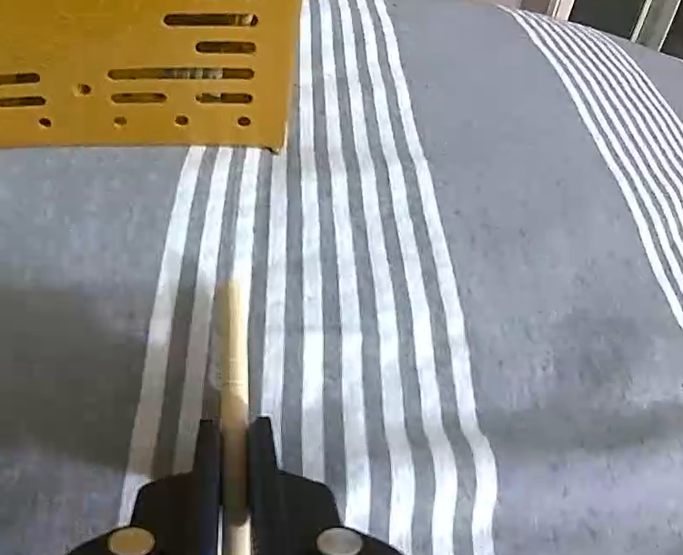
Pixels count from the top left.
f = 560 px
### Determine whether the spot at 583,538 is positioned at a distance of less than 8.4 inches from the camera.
Yes.

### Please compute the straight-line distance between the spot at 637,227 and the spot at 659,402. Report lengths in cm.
Roughly 8.1 centimeters.

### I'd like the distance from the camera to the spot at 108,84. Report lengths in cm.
Roughly 17.1 centimeters.

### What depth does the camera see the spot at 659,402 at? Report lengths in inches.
Roughly 6.1 inches.

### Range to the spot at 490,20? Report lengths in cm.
Roughly 30.5 centimeters.

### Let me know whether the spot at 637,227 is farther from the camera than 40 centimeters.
No.

